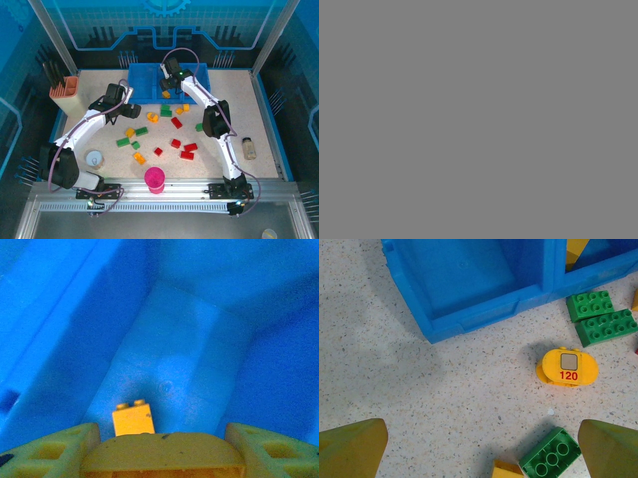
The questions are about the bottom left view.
Please estimate how far the rounded yellow lego at column 162, row 453 lies from the point at column 297, row 302. A rough figure will do. Use a full sentence.
Answer:
The distance of the rounded yellow lego at column 162, row 453 from the point at column 297, row 302 is about 0.16 meters.
Depth check: which is nearer the camera, the rounded yellow lego at column 162, row 453 or the point at column 261, row 313? Use a full sentence.
Answer:
Of the rounded yellow lego at column 162, row 453 and the point at column 261, row 313, the one in front from the camera's view is the rounded yellow lego at column 162, row 453.
Is the distance from the camera to the point at column 156, row 397 greater than the distance to the point at column 26, row 459?
Answer:
yep
The point at column 297, row 302 closer than the point at column 176, row 300?
Answer:
yep
Give me the direct distance from the point at column 26, row 459 to the point at column 32, row 297. A rough figure will do. Use a full sentence.
Answer:
The direct distance between the point at column 26, row 459 and the point at column 32, row 297 works out to 0.21 meters.
What's the z-distance of the point at column 21, row 304 from the camera? A rough figure will do. Use a full sentence.
Answer:
The distance between the lens and the point at column 21, row 304 is 0.21 meters.
What depth does the camera see the point at column 32, row 297 at? A rough figure will do. Use a full sentence.
Answer:
From where the picture was taken, the point at column 32, row 297 is about 0.21 meters away.
